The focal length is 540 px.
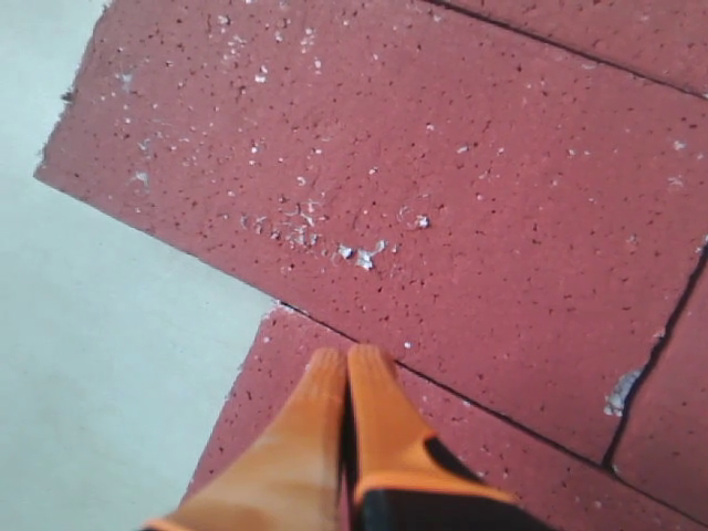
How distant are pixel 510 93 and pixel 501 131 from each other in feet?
0.043

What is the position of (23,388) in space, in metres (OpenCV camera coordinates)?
(-0.171, 0.076, 0.286)

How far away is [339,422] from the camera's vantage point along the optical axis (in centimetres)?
8.6

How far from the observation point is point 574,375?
17.8 cm

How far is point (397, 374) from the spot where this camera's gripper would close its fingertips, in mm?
74

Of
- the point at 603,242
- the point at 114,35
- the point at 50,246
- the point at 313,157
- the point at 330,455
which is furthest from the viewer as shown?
the point at 50,246

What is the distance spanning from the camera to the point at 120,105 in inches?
8.89

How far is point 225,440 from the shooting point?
206 mm

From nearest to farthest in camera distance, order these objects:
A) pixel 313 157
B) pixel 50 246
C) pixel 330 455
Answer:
1. pixel 330 455
2. pixel 313 157
3. pixel 50 246

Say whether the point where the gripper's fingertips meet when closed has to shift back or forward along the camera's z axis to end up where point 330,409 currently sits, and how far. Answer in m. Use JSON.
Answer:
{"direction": "back", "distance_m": 0.032}

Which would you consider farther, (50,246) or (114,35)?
(50,246)

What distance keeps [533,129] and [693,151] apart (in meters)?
0.048

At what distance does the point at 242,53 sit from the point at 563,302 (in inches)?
5.88

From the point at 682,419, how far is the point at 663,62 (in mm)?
113

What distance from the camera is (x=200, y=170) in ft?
0.706

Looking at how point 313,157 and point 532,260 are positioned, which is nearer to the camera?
point 532,260

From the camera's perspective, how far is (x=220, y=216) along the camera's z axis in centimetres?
21.2

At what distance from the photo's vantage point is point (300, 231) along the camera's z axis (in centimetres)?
20.4

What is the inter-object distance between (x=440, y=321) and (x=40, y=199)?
22.4 centimetres

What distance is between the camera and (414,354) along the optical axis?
0.627 ft

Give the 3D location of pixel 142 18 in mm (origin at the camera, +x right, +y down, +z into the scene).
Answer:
(-86, -92, 225)

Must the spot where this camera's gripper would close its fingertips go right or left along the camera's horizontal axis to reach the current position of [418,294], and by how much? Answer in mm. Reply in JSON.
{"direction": "right", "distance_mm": 24}

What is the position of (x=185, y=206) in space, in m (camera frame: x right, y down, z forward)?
(-0.066, -0.014, 0.216)

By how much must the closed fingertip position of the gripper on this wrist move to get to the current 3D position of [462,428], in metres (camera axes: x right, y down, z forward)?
(0.038, 0.031, 0.065)

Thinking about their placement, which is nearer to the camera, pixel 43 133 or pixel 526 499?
pixel 526 499

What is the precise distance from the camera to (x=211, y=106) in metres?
0.215

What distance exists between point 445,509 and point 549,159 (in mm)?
145
